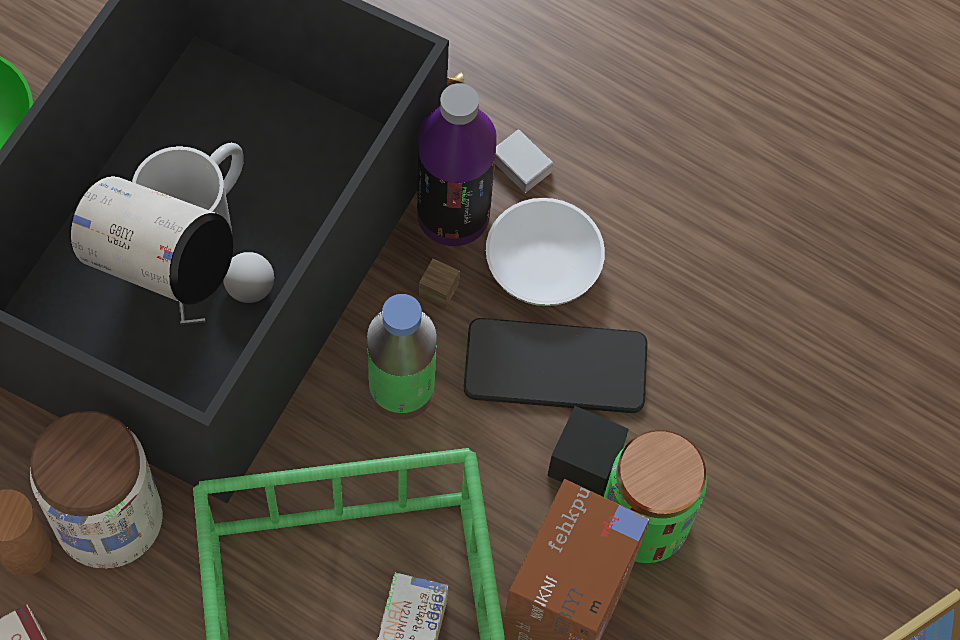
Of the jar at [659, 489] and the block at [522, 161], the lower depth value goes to the jar.
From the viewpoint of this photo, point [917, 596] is 1.5m away.
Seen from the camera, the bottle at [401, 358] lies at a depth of 1.5m.
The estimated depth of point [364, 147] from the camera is 1.7m.
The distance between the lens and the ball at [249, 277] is 1.6m.
